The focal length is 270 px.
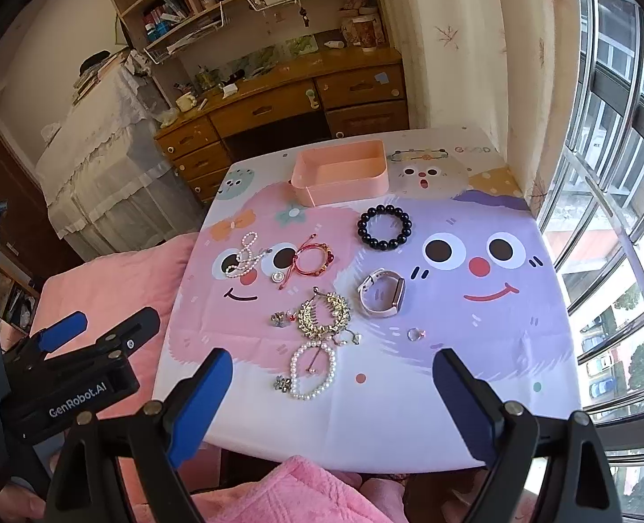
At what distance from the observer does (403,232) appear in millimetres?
401

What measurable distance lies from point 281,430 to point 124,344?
258mm

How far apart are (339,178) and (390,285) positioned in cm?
26.3

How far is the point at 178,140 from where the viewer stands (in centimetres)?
110.9

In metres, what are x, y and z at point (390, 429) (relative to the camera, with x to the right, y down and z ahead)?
(0.078, 0.194, 0.265)

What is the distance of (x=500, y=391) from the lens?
0.245 m

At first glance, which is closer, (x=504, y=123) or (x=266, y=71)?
(x=504, y=123)

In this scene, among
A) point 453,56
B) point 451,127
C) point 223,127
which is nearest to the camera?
point 453,56

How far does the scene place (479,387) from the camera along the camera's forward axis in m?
0.077

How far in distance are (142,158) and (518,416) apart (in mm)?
1582

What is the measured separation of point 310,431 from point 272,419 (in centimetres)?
5.5

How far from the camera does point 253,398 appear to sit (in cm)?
33.3

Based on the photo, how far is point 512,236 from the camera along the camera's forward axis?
1.153 ft

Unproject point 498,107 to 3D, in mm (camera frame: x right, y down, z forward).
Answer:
(324, -294, 369)

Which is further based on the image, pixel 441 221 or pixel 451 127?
pixel 451 127

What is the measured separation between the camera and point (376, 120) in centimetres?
101.2

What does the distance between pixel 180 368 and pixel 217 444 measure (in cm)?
14.7

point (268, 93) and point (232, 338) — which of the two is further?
point (268, 93)

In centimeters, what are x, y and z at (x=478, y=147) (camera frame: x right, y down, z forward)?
(33.4, -25.1, 48.2)

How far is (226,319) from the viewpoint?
41.9 cm

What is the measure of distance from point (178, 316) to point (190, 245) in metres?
0.392

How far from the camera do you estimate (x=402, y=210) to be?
0.424 metres

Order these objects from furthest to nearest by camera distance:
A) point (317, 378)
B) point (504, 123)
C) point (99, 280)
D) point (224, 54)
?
1. point (224, 54)
2. point (99, 280)
3. point (504, 123)
4. point (317, 378)
